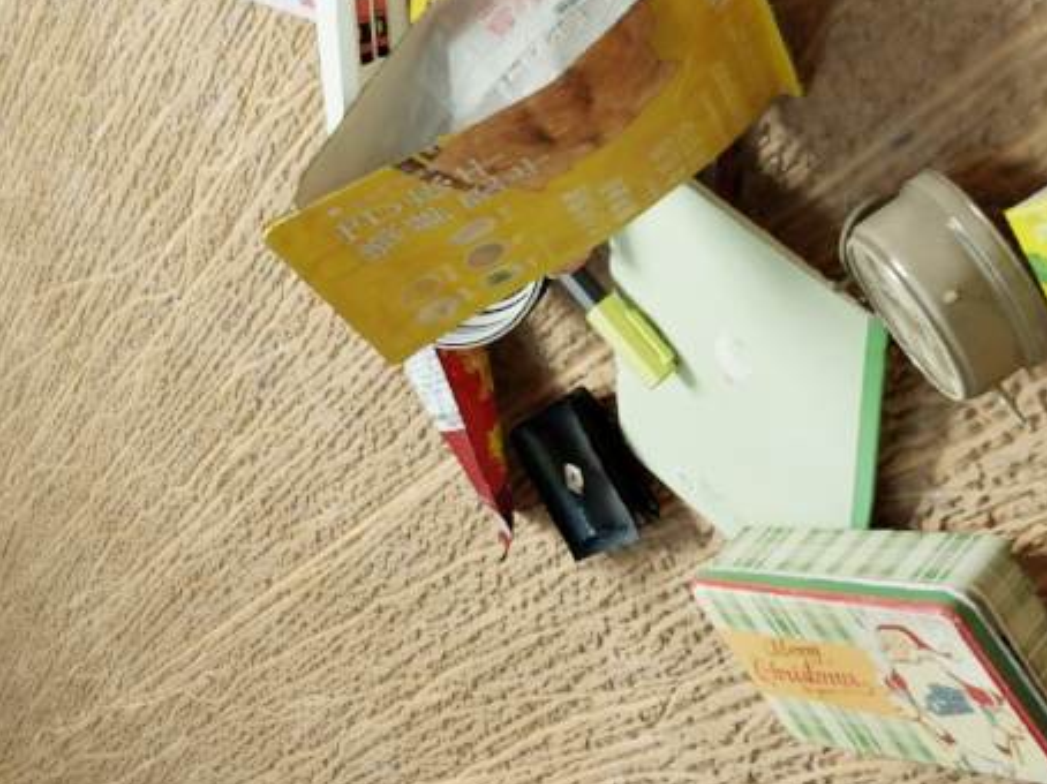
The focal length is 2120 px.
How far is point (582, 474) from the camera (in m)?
1.198
